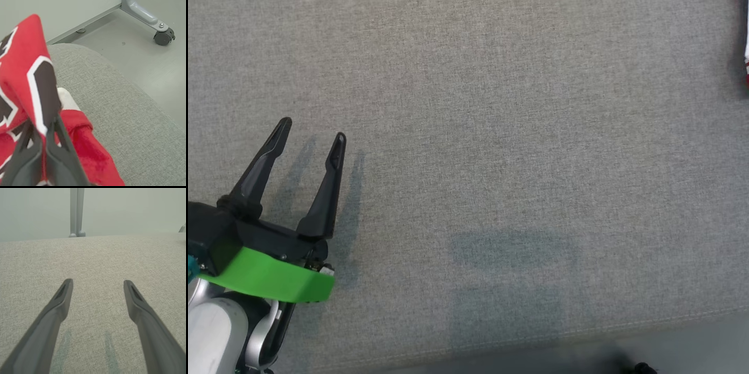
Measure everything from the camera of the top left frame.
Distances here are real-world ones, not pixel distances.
Prompt: How distant is the spot at (184, 174) from the spot at (145, 163)? Tell me briefly.
Response: I'd say 0.033 m.

Prompt: Distance from the spot at (153, 119) to the spot at (97, 37)? Tell me briefly.
Response: About 0.662 m apart.

Prompt: Is the spot at (153, 119) nearer the camera than the spot at (145, 163) is? True or false?
Response: false

Prompt: So how far away from us is the spot at (97, 37) in this picture? Tell me briefly.
Response: It's about 0.872 m away.

